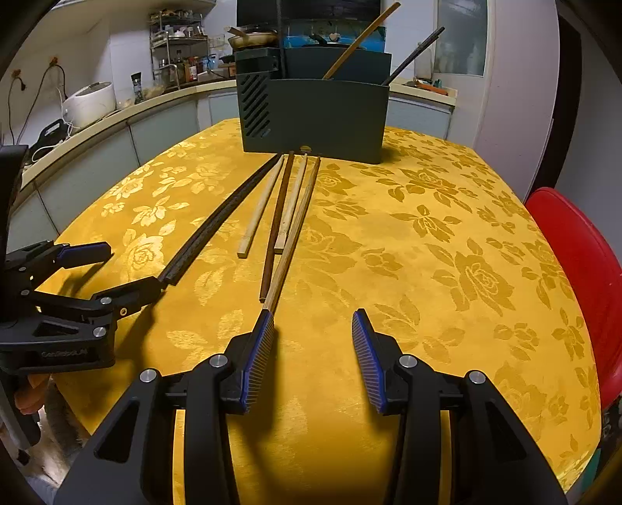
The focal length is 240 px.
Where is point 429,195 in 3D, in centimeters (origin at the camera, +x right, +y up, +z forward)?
(14.0, 7.3, 25.1)

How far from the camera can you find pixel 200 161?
1.056 ft

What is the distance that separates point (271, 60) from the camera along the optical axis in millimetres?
240

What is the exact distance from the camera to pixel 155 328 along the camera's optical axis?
126mm

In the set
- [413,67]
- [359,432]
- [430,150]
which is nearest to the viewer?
[359,432]

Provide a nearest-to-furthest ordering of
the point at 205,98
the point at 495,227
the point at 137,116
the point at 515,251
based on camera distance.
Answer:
1. the point at 515,251
2. the point at 495,227
3. the point at 137,116
4. the point at 205,98

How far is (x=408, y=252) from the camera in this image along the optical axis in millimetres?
180

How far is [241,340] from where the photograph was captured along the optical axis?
0.309 ft

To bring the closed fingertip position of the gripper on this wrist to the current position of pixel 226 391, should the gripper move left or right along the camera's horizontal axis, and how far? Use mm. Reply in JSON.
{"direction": "left", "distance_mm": 28}

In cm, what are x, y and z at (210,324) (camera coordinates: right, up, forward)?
(-6.0, -4.0, 13.2)

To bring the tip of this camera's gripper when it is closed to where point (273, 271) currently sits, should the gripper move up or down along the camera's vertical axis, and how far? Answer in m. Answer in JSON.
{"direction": "up", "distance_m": 0.027}

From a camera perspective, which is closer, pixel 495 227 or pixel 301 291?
pixel 301 291

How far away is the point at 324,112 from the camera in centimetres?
27.1

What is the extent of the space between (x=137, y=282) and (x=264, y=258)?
93 millimetres

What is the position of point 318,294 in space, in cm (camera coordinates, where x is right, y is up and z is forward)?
(0.5, -2.3, 15.2)

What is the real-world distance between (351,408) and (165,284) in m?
0.146

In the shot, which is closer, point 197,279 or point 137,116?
point 197,279

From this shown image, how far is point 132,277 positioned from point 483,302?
276mm

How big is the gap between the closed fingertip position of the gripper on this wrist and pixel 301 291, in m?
0.029

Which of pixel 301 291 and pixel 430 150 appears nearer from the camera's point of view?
pixel 301 291

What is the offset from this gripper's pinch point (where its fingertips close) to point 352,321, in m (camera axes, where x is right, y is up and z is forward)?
(0.022, 0.001, 0.002)

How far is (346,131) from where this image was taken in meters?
0.284

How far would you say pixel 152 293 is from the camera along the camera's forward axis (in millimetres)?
135

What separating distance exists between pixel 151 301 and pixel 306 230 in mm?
132

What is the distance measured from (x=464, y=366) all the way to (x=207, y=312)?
6.40 inches

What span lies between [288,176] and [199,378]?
242 mm

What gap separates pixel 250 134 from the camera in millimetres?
318
